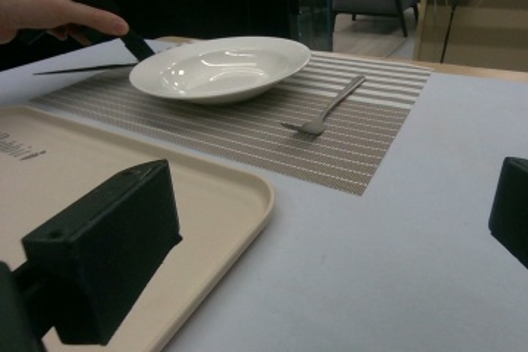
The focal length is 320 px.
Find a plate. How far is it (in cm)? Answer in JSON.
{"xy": [219, 71], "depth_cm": 43.6}
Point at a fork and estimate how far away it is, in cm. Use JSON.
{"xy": [314, 128], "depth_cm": 31.1}
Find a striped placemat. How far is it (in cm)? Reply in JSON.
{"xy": [236, 131], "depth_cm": 31.6}
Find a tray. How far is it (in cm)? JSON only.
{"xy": [60, 156], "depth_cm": 28.9}
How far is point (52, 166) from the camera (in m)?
0.277
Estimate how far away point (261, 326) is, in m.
0.158
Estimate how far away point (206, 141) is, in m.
0.304
